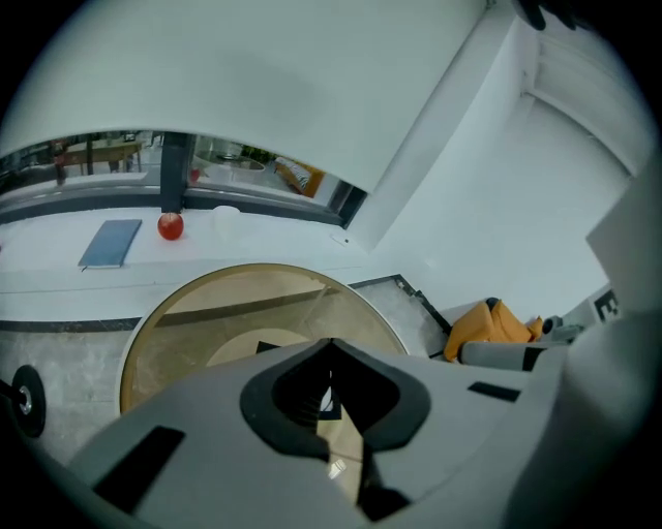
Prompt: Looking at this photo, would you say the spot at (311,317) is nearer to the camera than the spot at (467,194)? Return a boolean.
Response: True

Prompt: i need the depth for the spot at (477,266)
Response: About 118 cm from the camera.

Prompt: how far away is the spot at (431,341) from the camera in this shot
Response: 120 cm, roughly.

